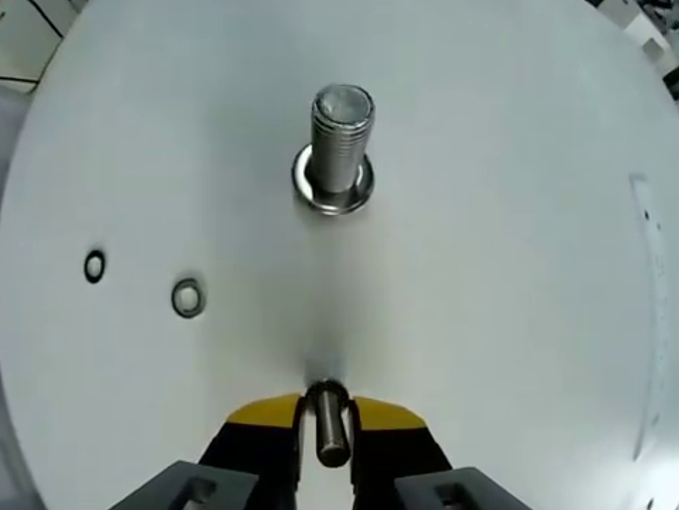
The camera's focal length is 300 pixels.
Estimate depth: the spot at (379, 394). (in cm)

13.1 centimetres

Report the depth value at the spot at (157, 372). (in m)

0.123 metres

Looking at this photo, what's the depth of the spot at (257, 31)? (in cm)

16.3 centimetres

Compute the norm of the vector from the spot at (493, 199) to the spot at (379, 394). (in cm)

12.1 centimetres

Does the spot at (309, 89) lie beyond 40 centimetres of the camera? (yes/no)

No

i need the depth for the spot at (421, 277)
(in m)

0.142 metres

